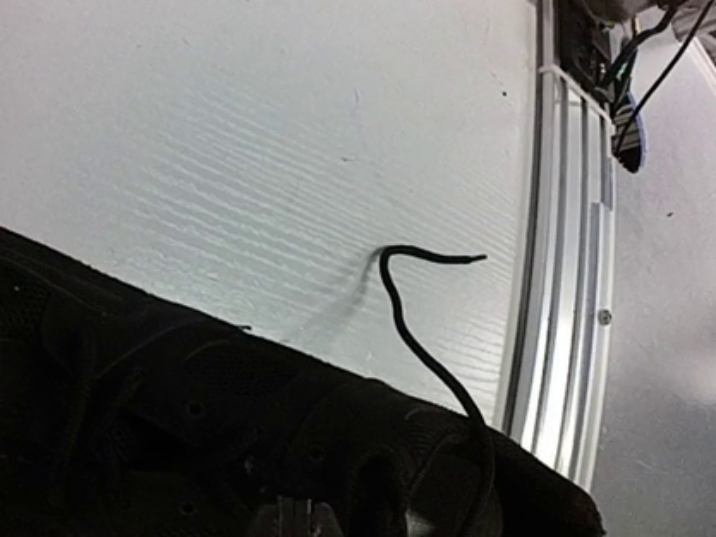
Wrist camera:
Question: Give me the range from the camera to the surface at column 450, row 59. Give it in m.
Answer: 0.342

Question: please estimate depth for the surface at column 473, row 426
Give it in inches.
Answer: 7.1

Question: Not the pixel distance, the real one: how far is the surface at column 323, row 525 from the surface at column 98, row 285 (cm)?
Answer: 8.9

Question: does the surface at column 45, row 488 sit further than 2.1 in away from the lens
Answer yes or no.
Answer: Yes.

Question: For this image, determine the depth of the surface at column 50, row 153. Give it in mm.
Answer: 189

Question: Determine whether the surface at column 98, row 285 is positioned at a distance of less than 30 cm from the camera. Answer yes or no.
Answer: Yes.

